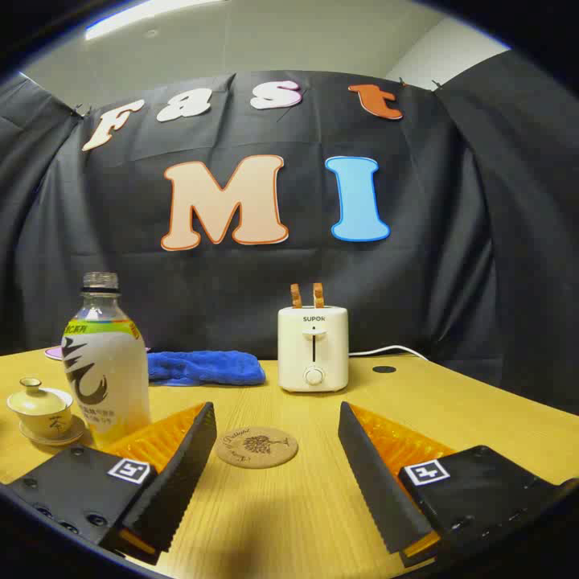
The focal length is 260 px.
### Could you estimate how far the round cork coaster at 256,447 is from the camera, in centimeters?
around 29.2 centimeters

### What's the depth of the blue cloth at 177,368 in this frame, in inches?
around 22.4 inches

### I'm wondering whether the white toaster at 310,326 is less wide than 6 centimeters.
no

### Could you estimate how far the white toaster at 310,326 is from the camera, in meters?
around 0.512 meters

